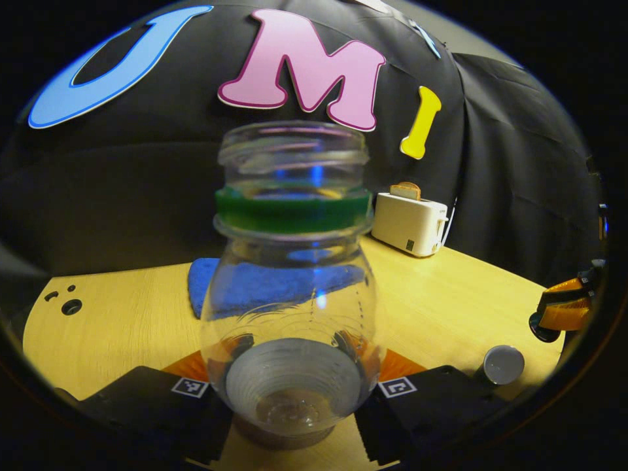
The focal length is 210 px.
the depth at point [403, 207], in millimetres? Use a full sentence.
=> Relative to the camera, point [403, 207] sits at a depth of 497 millimetres.
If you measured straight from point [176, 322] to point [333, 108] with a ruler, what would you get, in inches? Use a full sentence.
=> The segment joining point [176, 322] and point [333, 108] has a length of 20.0 inches.
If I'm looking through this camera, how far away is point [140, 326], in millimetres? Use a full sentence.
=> The depth of point [140, 326] is 152 millimetres.
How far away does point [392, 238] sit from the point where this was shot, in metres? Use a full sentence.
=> From the lens, point [392, 238] is about 0.533 metres away.
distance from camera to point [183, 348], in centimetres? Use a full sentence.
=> Point [183, 348] sits 14.9 centimetres from the camera.
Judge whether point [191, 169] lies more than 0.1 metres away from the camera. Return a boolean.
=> true
